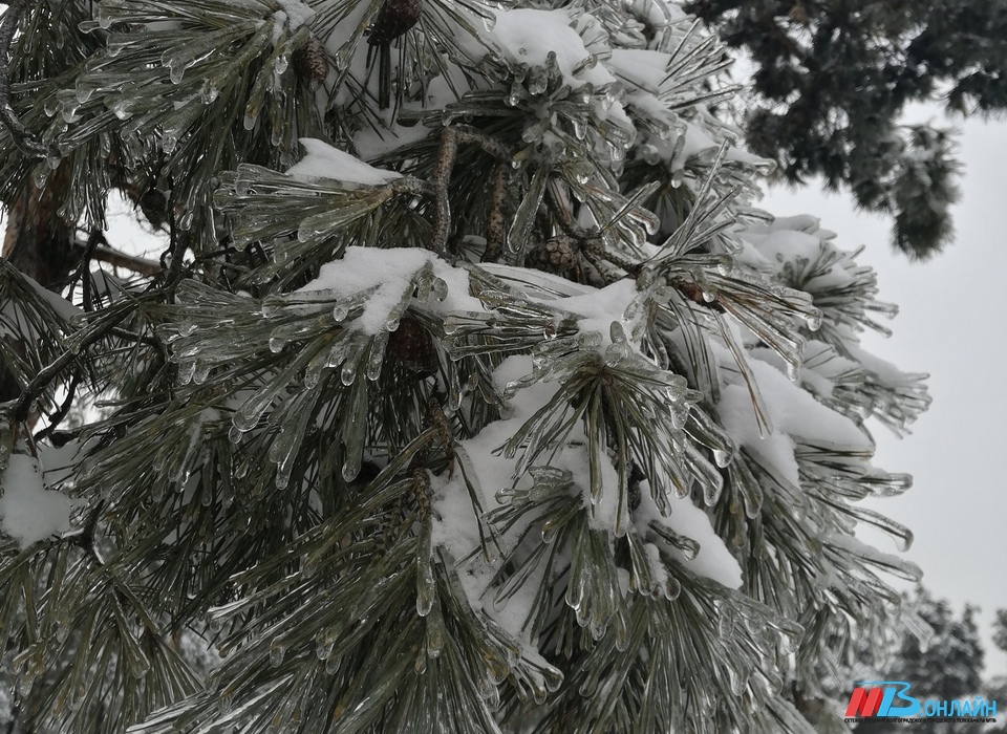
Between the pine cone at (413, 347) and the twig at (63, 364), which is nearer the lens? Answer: The pine cone.
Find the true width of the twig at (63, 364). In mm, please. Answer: 11 millimeters.
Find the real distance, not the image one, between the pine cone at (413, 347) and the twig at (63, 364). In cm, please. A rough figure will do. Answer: 33 centimeters.
